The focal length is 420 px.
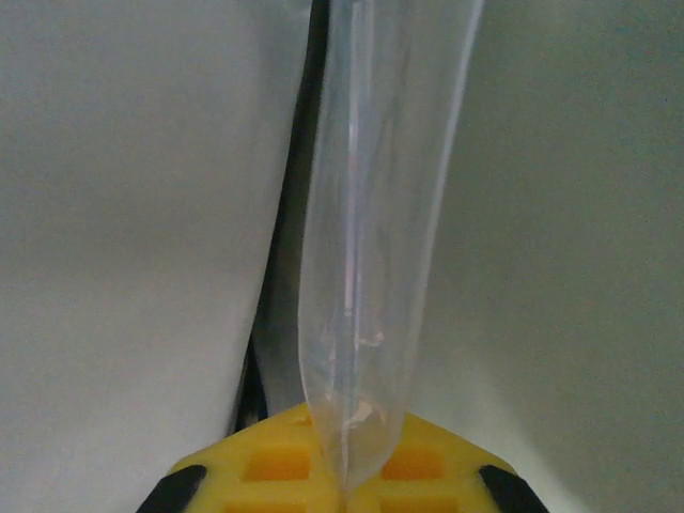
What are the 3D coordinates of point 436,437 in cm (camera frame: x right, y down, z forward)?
(1.6, 3.0, 7.2)

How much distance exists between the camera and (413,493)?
5.8cm

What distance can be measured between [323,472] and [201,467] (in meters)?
0.018

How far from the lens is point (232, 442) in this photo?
0.231 ft

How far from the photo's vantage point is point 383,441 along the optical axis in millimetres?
71

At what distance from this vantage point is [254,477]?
6.9cm

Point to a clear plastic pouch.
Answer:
[374,214]

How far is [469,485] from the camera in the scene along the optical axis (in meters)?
0.058

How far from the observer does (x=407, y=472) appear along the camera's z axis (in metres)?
0.071

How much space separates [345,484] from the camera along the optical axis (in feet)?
0.198

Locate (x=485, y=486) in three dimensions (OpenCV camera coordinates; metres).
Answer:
(0.020, 0.032, 0.058)

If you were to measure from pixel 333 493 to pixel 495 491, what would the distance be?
0.072 ft

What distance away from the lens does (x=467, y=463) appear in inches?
2.52
